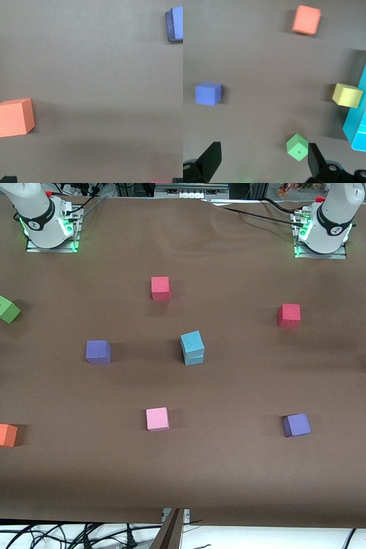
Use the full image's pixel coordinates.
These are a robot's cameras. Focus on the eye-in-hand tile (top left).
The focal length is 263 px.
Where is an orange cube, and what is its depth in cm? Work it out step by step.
Pixel: (14, 118)
Edges: (11, 101), (15, 135)
Span in pixels = sqrt((15 - 11)^2 + (135 - 101)^2) = 34 px
Real span: about 6.6 cm
Depth = focal length * real span / span in pixels = 263 * 6.6 / 34 = 51.1 cm
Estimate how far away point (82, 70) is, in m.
0.551
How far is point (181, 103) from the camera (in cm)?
56.1
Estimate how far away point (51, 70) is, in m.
0.550
